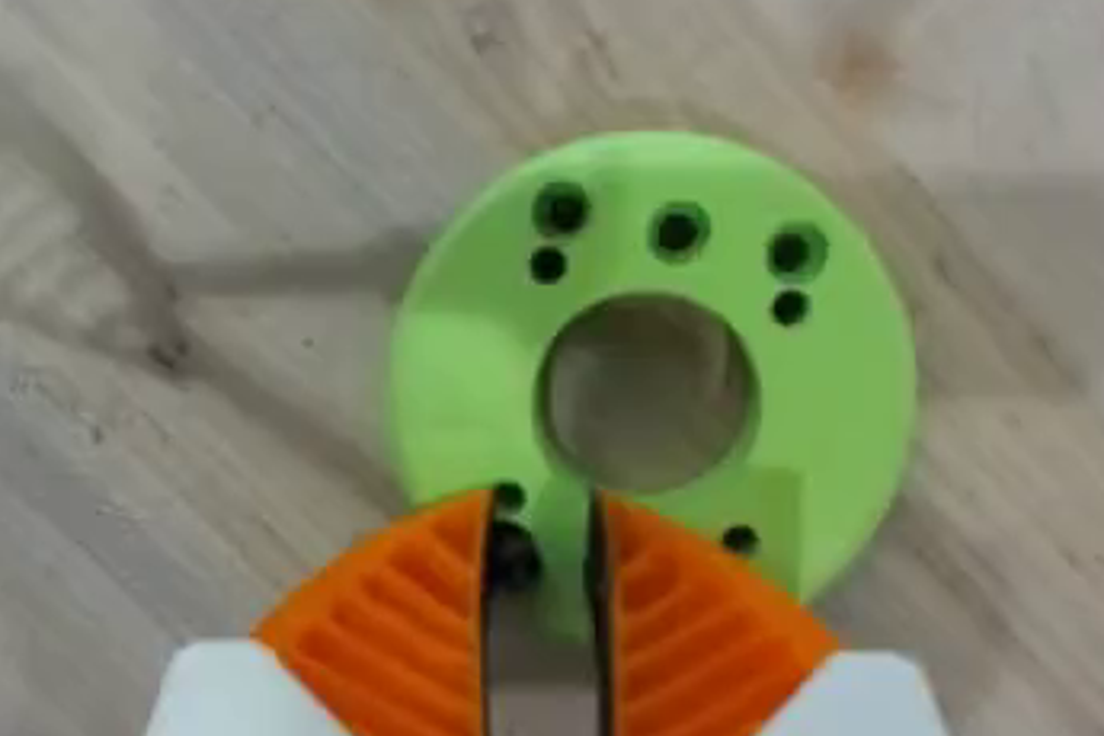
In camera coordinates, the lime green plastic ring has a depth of 0.162 meters.
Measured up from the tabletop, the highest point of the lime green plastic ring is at 0.049 meters.
